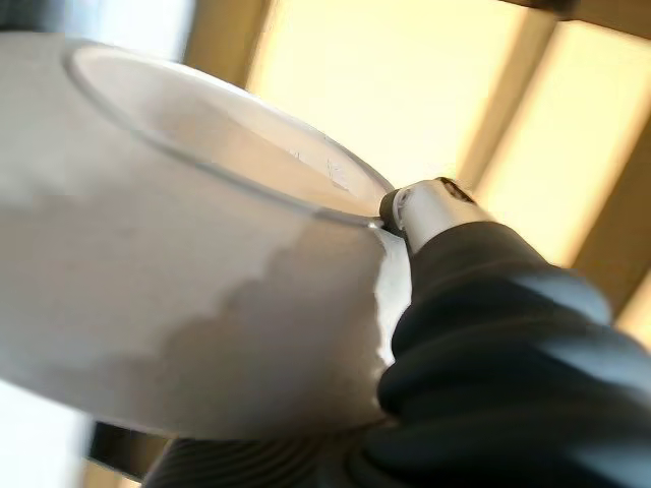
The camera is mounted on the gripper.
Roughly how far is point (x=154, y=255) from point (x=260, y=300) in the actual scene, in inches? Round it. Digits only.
1
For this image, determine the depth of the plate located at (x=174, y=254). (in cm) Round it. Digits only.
7
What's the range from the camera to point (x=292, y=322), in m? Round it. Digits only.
0.07
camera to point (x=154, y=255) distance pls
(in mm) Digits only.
66
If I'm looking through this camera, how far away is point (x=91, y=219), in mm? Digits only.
65
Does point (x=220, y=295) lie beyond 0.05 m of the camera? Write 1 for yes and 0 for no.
1
